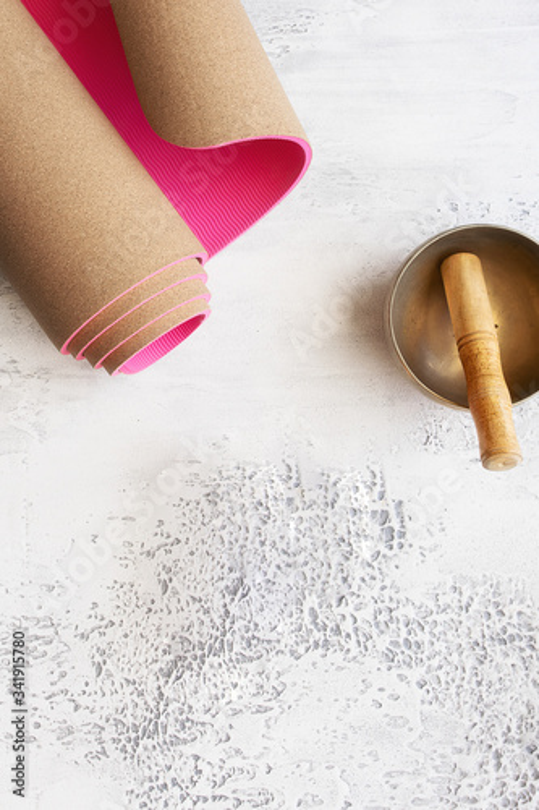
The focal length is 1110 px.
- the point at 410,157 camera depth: 0.970 metres
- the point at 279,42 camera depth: 0.968 metres
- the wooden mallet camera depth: 0.854 metres
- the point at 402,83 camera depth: 0.974 metres
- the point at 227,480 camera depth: 0.946 metres
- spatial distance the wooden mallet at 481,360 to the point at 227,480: 0.241 metres
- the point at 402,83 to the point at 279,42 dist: 0.113 metres
